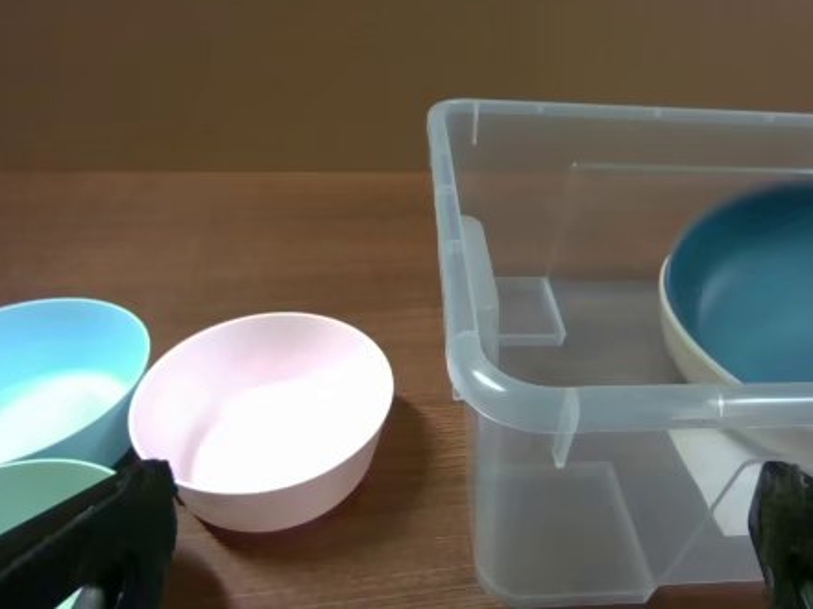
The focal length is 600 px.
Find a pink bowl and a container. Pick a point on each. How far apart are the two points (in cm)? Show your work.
Pink bowl: at (263, 399), depth ≈ 33.0 cm
Container: at (616, 467), depth ≈ 19.0 cm
Gap in the image plane ≈ 16.0 cm
Depth gap = 33.0 - 19.0 = 14.0 cm
Straight-line distance = √(gap in the image plane² + depth gap²) = √(16.0² + 14.0²) = 21.3 cm
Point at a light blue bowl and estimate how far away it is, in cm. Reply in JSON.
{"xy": [8, 388], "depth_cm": 32.7}
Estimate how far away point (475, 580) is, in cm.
25.8
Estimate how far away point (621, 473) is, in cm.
19.3
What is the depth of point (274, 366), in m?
0.33
